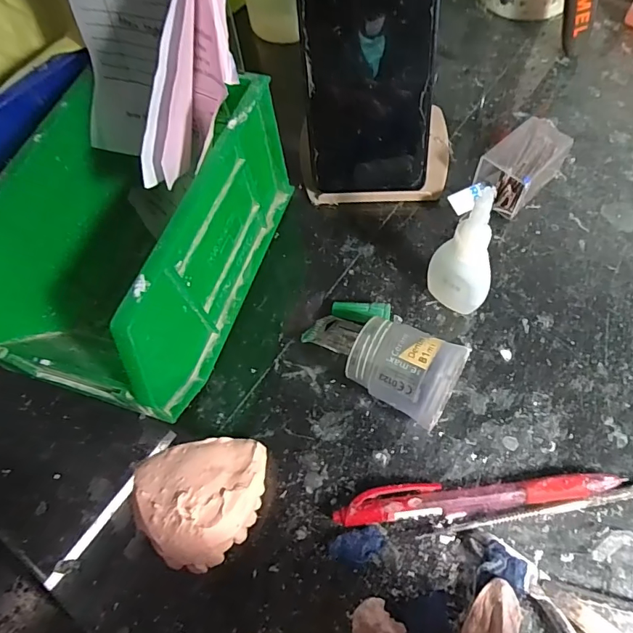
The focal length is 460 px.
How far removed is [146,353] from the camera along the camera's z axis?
21.0 cm

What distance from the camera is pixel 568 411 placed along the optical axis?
234 millimetres

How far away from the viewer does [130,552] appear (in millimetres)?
231

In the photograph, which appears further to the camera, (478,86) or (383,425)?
(478,86)

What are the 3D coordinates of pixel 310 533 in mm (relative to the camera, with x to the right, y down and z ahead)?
(-3, 106, 223)

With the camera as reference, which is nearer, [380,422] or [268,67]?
[380,422]

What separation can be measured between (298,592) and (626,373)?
0.204 meters

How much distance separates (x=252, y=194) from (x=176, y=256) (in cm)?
7.9

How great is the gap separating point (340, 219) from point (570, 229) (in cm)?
14.7

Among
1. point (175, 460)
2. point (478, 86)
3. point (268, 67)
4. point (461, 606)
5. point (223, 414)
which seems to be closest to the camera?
point (461, 606)

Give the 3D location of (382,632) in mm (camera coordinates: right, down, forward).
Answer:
(27, 130, 185)

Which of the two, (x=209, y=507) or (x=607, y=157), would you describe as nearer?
(x=209, y=507)

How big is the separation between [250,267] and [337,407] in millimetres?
103

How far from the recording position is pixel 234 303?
0.277 meters

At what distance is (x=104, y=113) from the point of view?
255 mm

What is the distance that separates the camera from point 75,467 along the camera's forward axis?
0.253 m

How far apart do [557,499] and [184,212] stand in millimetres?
218

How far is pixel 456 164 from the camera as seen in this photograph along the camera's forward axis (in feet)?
1.028

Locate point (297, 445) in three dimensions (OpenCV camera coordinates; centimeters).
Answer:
(-1.0, 6.9, 24.4)

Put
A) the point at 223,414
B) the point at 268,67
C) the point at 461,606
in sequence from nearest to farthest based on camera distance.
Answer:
the point at 461,606, the point at 223,414, the point at 268,67

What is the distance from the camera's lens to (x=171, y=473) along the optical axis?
0.225 metres

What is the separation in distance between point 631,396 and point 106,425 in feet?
0.936

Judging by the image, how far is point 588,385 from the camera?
239mm
